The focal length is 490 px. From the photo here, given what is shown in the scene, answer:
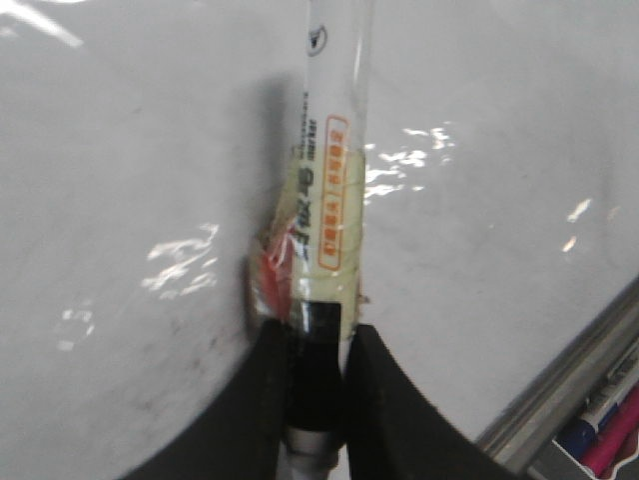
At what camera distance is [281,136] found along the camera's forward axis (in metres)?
0.138

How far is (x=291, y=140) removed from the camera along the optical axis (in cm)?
13.9

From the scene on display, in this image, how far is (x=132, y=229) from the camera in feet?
0.379

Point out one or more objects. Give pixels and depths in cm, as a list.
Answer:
- barrel (325,209): 10.4 cm

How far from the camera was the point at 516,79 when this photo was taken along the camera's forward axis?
7.85 inches

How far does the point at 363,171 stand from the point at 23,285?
0.076 metres

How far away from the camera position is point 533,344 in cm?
18.6

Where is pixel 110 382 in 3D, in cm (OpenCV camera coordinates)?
(-4.6, 3.6, 10.9)

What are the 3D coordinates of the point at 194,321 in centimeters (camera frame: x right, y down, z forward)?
(-3.1, 2.5, 12.0)

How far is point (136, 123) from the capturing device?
0.118 meters

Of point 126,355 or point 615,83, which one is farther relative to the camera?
point 615,83

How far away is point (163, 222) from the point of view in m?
0.119

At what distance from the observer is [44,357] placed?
10.4cm

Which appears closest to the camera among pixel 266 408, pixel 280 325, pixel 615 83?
pixel 266 408

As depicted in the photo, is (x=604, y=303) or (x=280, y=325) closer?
(x=280, y=325)

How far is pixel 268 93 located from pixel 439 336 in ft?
0.307

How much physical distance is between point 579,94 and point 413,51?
9.9cm

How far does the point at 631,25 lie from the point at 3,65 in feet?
0.916
